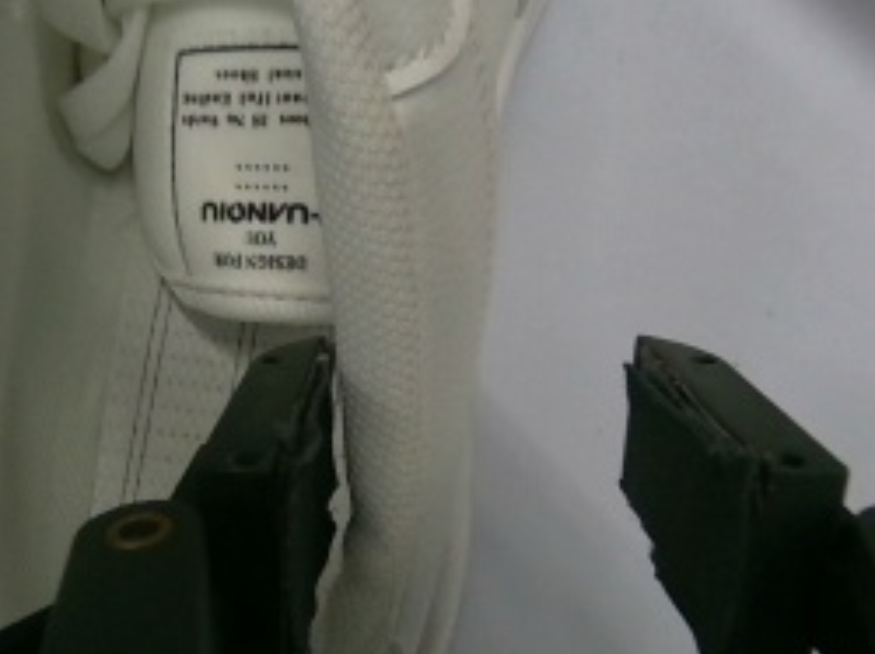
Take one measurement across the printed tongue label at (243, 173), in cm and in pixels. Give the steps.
Real size: about 4.1 cm
Opposite edges: (230, 49), (257, 296)
Size in the image = sqrt((257 - 230)^2 + (296 - 49)^2) = 248 px
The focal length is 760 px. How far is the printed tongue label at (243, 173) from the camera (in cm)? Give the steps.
Depth = focal length * real size / size in the image = 760 * 4.1 / 248 = 12.6 cm
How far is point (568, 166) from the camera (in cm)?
17.7
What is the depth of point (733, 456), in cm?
7.4
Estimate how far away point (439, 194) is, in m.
0.09
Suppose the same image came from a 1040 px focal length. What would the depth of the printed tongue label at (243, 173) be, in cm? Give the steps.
Depth = focal length * real size / size in the image = 1040 * 4.1 / 248 = 17.2 cm
